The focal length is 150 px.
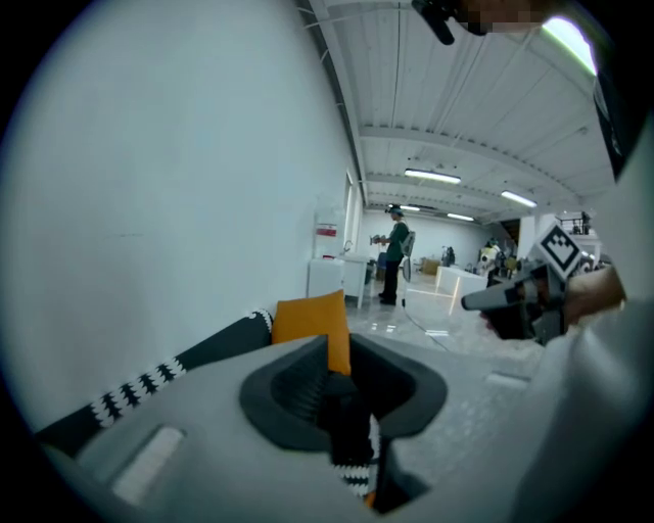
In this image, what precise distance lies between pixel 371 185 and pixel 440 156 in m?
2.102

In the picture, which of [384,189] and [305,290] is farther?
[384,189]

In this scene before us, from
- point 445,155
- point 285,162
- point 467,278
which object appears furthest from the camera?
point 467,278

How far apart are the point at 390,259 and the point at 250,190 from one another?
8.520 feet

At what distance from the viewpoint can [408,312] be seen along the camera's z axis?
2.543 meters

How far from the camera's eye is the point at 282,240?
0.906m

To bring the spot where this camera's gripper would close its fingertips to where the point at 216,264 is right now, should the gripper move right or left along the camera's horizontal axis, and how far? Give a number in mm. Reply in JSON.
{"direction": "left", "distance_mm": 429}

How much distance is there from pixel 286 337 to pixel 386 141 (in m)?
3.403

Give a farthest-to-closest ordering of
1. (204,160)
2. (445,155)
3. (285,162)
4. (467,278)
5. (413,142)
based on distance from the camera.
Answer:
(467,278)
(445,155)
(413,142)
(285,162)
(204,160)

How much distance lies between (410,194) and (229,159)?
486.0 cm

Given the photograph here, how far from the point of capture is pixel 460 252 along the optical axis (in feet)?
14.006

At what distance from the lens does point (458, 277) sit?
3.326 metres

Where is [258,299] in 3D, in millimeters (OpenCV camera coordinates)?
(-386, 197, 724)

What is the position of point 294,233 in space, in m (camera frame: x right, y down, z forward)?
(-0.276, -0.195, 1.054)

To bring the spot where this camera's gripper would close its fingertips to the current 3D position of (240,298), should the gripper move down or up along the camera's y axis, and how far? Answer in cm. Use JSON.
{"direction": "down", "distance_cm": 11.2}

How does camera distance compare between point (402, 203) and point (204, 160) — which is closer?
point (204, 160)

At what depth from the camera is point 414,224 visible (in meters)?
4.538

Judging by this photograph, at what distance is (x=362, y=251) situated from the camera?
485.1 cm

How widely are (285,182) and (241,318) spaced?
77.5cm

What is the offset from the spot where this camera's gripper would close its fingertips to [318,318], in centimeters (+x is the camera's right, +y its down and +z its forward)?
(-8.6, 22.9, 62.1)

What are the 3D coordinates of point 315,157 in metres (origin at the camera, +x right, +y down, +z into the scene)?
(-0.167, -0.912, 1.208)

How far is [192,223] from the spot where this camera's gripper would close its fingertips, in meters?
0.536

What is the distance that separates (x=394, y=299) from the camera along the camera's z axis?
281.5 centimetres

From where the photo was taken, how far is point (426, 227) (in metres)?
4.464

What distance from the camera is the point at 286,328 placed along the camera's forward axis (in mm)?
694

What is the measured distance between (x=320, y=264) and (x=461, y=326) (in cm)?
261.9

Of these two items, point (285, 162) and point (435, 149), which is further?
point (435, 149)
